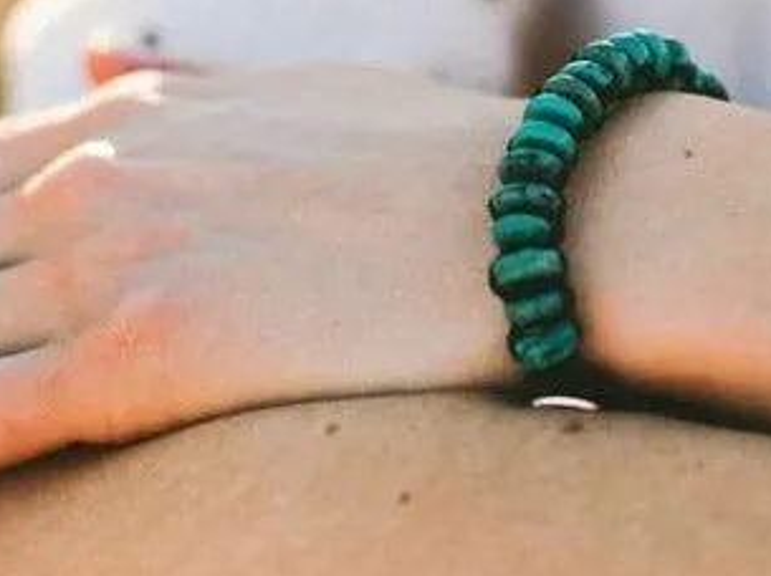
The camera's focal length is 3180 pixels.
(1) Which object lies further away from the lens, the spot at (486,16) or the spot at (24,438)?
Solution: spot at (486,16)
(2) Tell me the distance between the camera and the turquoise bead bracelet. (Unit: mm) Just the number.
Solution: 590
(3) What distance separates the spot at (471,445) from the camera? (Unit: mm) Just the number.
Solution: 569
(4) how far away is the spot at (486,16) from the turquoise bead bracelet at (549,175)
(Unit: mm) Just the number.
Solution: 115
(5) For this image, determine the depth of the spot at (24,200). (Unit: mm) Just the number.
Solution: 629
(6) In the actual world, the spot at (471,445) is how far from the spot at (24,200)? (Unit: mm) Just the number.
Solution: 117
